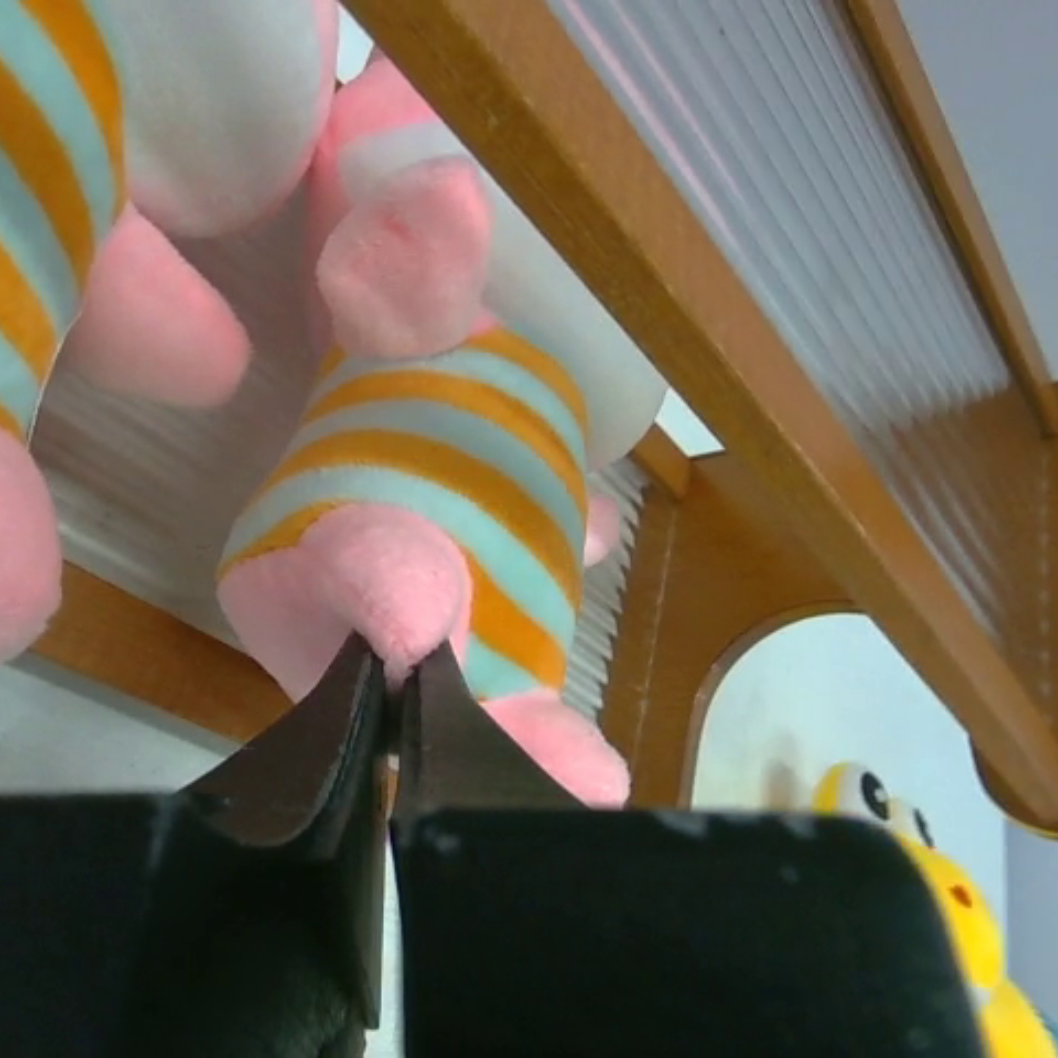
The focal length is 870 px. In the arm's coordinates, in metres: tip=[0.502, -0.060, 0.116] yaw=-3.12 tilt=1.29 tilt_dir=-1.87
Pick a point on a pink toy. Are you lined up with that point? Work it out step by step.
Pink toy: at (426, 516)
Going straight down, the gripper lands at: (187, 668)
Offset right in the picture ≈ -0.003 m
Offset up in the picture ≈ 0.020 m
Picture right, in the arm's axes = (cos(yaw), sin(yaw)) = (cos(-3.12), sin(-3.12)) = (-1.000, -0.022)
Picture up, in the arm's axes = (-sin(yaw), cos(yaw)) = (0.022, -1.000)
Move = offset right * picture right + offset up * picture up = -0.003 * (-1.000, -0.022) + 0.020 * (0.022, -1.000) = (0.003, -0.020) m
Goal = tip + move = (0.502, -0.060) + (0.003, -0.020) = (0.505, -0.080) m
Distance to move = sqrt(0.003^2 + (-0.020)^2) = 0.02022 m
Lined up (within 0.02 m)? 0.02022 >= 0.02, so no
